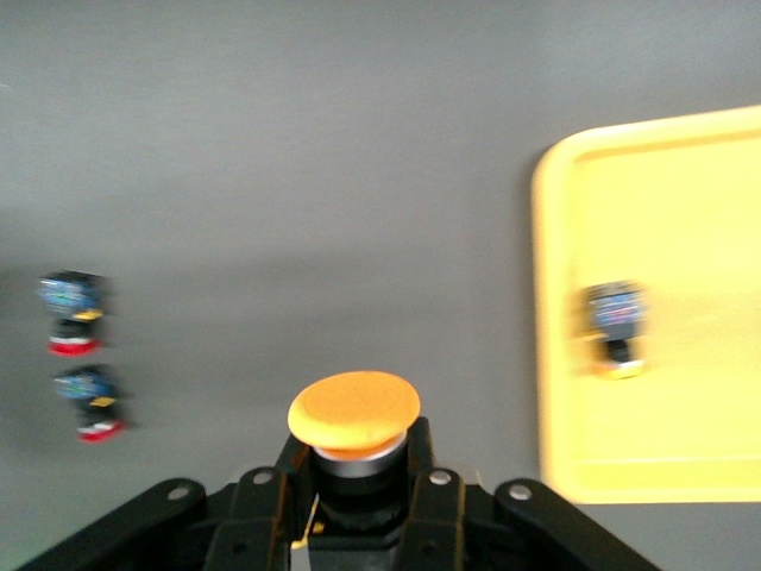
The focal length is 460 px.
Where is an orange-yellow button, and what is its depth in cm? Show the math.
Location: (358, 411)
Opposite edges: (287, 417), (419, 406)
Size in pixels = √((419 − 287)² + (417 − 406)²) = 132 px
Real size ≈ 3.9 cm
Depth = focal length × real size ÷ size in pixels = 460 × 3.9 ÷ 132 = 13.6 cm
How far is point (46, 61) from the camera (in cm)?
39.1
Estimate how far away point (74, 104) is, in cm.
40.0
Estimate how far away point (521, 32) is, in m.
0.336
